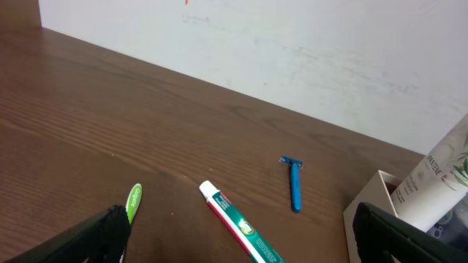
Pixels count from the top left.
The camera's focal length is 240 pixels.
Input: How far away along the pointing direction is the blue razor near <296, 164> from the gripper fingertips in cm? Leave out the unit.
Output: 26.7
Input: How far away along the pointing direction is the toothpaste tube near <257, 248> from the gripper fingertips in cm? Leave out the unit.
Output: 10.2
Input: Determine if the blue razor near <296, 164> is positioned left of the end effector.
Output: no
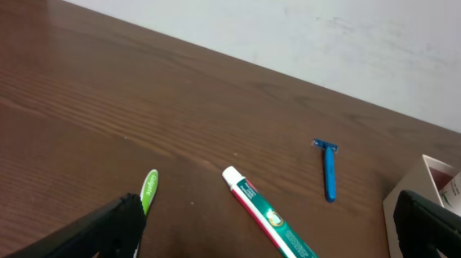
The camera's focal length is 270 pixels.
Input: How far away along the pointing direction is the toothpaste tube near <287, 241> from the gripper fingertips in cm? Leave out the unit.
Output: 10.2
Input: How far away along the pointing direction is the blue razor near <327, 146> from the gripper fingertips in cm? Leave out the unit.
Output: 27.0
Input: Determine if the toothpaste tube near <287, 241> is positioned left of the end effector.
Output: no
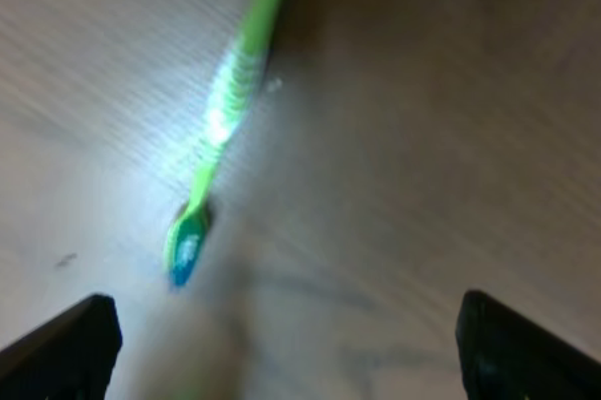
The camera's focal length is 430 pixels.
Input: How far away along the pointing direction is the green toothbrush near <242, 63> from the gripper fingertips in cm? Leave out the unit.
Output: 7.1
Input: Determine if the green toothbrush near <242, 63> is positioned left of the end effector.
Output: yes
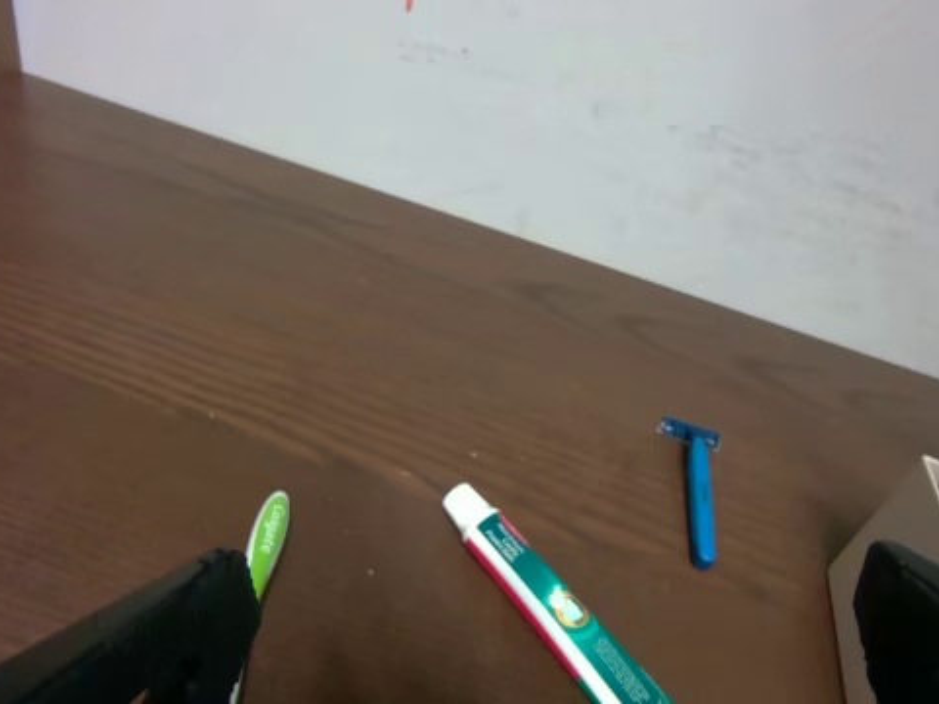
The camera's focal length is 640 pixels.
Input: How far away along the pointing direction is the toothpaste tube near <595, 658> from the gripper fingertips in cm? Leave out the unit.
Output: 10.4
Input: Determine if the toothpaste tube near <595, 658> is positioned left of the end effector.
Output: no
